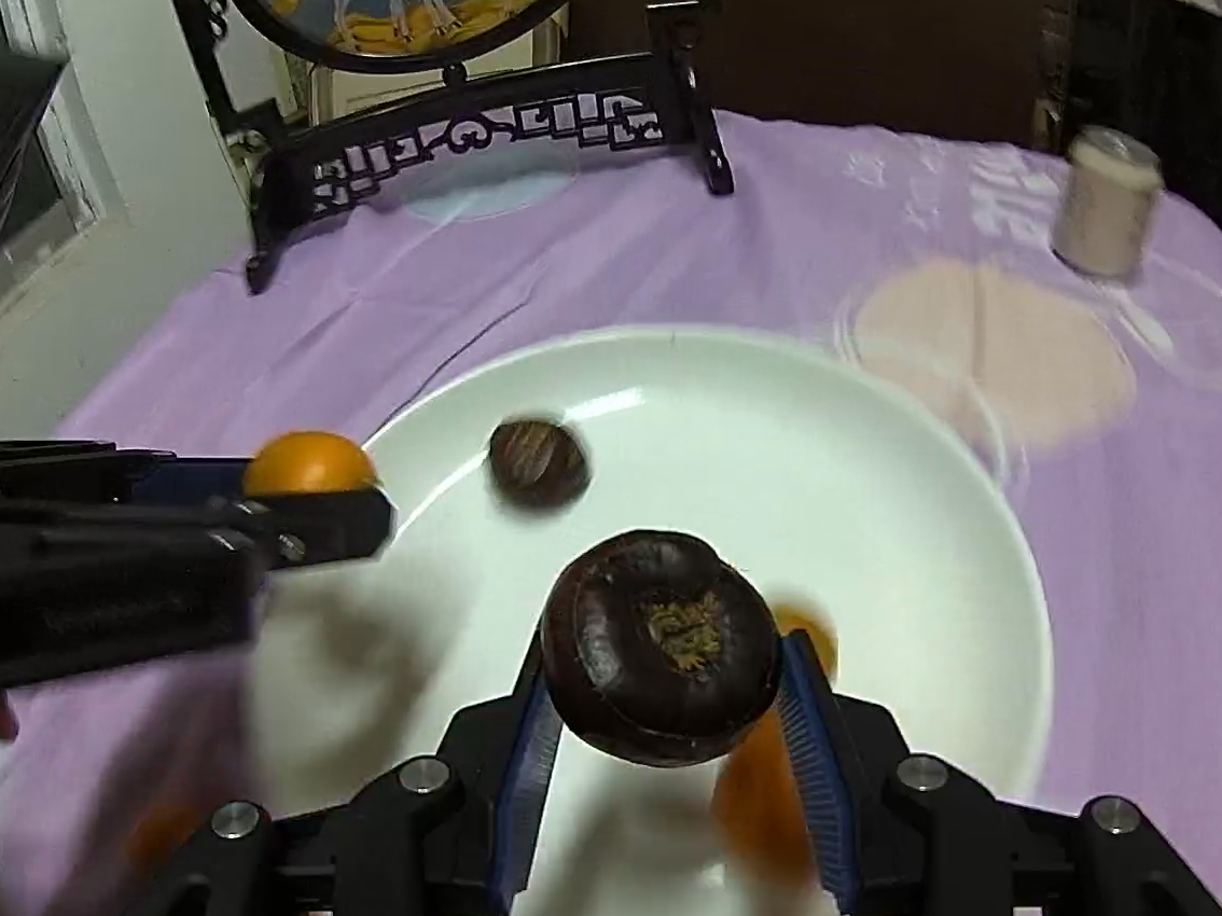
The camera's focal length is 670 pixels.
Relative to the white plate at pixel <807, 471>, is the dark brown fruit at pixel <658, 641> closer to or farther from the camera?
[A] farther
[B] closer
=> [B] closer
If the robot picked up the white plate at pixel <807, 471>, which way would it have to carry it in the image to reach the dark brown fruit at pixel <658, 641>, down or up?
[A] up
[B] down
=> [B] down
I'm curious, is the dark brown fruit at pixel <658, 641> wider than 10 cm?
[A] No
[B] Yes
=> [A] No
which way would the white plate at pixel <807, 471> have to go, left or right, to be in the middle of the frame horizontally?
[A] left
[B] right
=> [A] left
